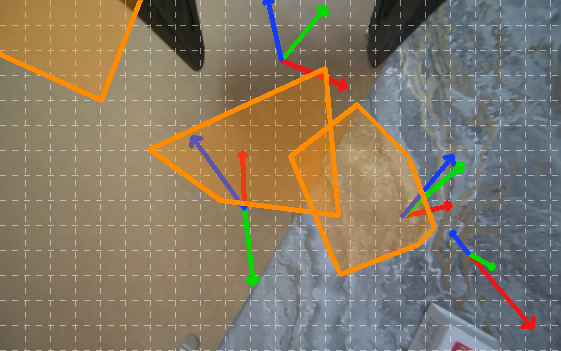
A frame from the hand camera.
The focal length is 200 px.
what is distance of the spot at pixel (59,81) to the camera 129 mm
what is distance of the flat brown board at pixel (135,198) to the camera 118 mm
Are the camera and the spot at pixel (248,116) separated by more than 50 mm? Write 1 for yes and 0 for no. 1
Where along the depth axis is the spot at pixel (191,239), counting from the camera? 112 mm
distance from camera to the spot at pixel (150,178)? 117 mm
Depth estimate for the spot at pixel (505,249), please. 90 mm
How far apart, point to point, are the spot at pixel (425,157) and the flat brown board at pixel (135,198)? 162 mm
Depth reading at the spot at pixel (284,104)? 107 mm
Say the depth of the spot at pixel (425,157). 96 mm
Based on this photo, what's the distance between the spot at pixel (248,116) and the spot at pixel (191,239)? 73 mm
